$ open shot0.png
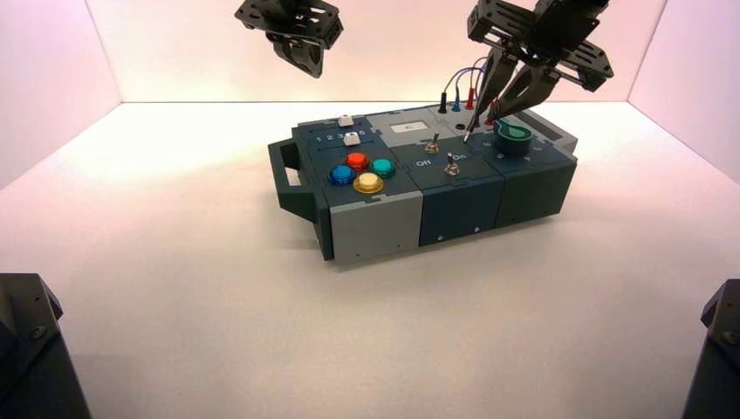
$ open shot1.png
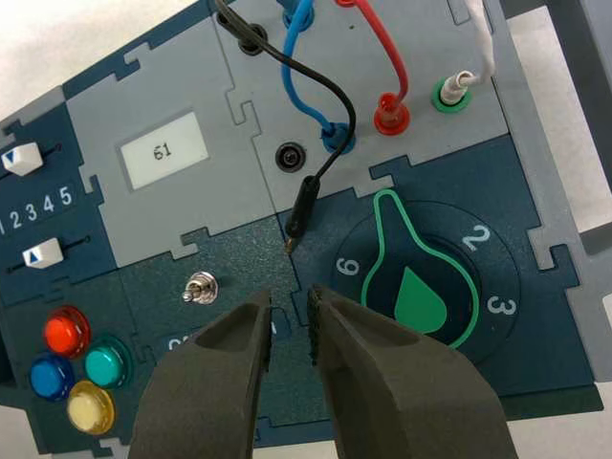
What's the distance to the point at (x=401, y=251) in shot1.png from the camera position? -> 171 mm.
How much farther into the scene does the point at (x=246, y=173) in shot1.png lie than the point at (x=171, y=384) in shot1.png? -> 124 mm.
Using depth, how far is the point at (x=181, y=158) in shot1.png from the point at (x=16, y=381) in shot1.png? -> 196 mm.
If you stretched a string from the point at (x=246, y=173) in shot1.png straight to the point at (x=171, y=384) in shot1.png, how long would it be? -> 136 mm.
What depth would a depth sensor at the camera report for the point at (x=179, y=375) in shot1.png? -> 74 mm.
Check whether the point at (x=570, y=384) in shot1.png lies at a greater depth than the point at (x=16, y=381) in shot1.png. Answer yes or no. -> No.
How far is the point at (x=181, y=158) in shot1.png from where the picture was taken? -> 205 mm.
